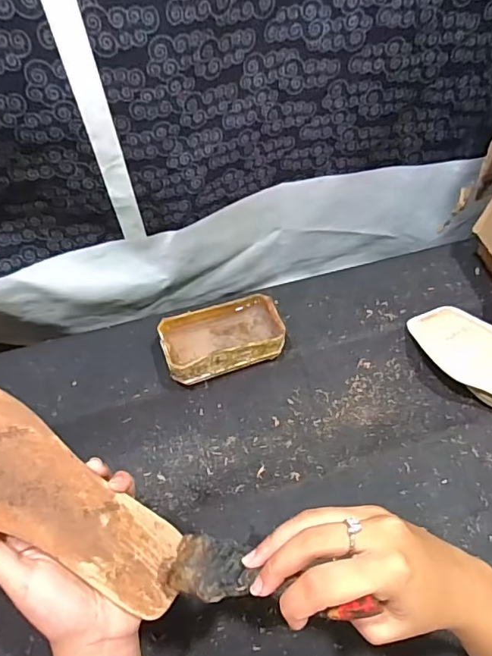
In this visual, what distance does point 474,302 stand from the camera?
0.593 meters

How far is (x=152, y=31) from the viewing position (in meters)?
0.531

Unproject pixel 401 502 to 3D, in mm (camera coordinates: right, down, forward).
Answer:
(154, 177, 457)

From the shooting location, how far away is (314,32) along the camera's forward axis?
613 mm

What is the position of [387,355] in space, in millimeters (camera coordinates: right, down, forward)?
(167, 40, 573)

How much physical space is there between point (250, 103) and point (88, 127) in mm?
193

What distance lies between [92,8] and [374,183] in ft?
1.470

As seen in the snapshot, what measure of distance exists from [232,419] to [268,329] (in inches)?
4.22

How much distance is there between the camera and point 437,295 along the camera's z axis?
59.8 centimetres

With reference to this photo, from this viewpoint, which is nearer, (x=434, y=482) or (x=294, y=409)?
(x=434, y=482)

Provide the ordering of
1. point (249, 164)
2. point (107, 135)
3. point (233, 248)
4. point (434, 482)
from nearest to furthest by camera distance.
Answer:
point (434, 482) → point (107, 135) → point (249, 164) → point (233, 248)

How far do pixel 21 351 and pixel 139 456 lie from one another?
172 millimetres

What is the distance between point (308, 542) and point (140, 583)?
13.1 cm

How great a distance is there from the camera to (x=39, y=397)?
521 millimetres

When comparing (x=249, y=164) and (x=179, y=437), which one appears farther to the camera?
(x=249, y=164)

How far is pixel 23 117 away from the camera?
0.551m

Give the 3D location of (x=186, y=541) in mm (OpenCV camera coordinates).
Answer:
(-40, 151, 324)

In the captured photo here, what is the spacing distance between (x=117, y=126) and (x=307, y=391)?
13.92 inches

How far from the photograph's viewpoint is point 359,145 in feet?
2.429

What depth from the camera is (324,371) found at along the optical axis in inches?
21.86

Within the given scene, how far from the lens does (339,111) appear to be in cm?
69.7

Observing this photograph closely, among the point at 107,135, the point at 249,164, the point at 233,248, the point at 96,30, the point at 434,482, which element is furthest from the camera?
the point at 233,248

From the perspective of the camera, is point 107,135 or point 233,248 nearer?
point 107,135
